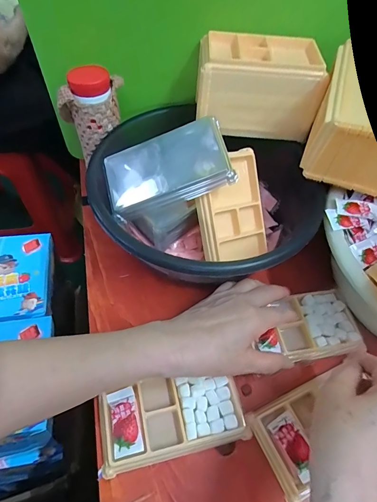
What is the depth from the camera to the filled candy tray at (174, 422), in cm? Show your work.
Edges: (101, 438), (240, 398)
Physical span parallel to the image plane ≈ 13.8 cm
Apparent span = √((240 − 101)² + (438 − 398)²) = 145 px
Focal length ≈ 330 px
Distance = focal length × physical span ÷ apparent span = 330 × 13.8 ÷ 145 = 31.4 cm
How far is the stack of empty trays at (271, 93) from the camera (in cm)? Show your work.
Edges: (196, 83), (328, 83)
Physical span parallel to the image plane ≈ 16.2 cm
Apparent span = 328 − 196 = 132 px
Distance = focal length × physical span ÷ apparent span = 330 × 16.2 ÷ 132 = 40.5 cm
